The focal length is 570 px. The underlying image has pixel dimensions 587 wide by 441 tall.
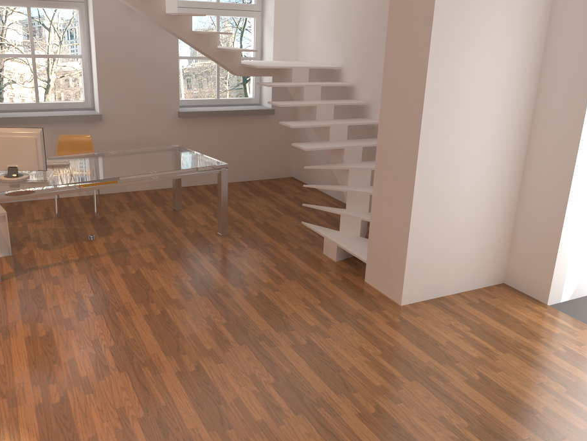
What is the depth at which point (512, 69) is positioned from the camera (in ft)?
14.2

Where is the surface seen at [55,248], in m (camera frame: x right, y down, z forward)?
(-2.24, 0.27, 5.32)

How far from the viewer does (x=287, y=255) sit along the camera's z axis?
17.8 feet

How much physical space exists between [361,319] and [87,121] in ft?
13.9

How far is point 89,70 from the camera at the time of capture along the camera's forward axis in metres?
6.88

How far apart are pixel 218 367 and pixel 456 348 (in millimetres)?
1632

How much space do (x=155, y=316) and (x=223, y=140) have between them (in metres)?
3.89

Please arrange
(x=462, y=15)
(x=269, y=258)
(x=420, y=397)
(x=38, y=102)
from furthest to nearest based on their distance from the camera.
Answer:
1. (x=38, y=102)
2. (x=269, y=258)
3. (x=462, y=15)
4. (x=420, y=397)

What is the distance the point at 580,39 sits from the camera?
414cm

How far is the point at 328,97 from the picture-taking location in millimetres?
7213

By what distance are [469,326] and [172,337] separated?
2.16m

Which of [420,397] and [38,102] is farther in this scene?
[38,102]

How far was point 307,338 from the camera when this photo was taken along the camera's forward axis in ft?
13.0

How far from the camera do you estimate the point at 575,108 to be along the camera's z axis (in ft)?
13.9

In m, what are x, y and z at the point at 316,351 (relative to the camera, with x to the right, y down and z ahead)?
(0.15, 0.87, 3.82)

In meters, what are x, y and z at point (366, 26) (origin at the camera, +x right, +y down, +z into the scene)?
(0.81, -2.16, 6.34)

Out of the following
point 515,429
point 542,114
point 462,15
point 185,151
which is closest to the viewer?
point 515,429

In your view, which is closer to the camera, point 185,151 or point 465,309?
point 465,309

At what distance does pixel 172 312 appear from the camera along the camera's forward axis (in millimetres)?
4238

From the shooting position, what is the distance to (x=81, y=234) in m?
5.72

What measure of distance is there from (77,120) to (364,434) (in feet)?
16.9

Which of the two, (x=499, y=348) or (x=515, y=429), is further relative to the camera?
(x=499, y=348)

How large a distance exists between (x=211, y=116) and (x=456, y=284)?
13.2 ft
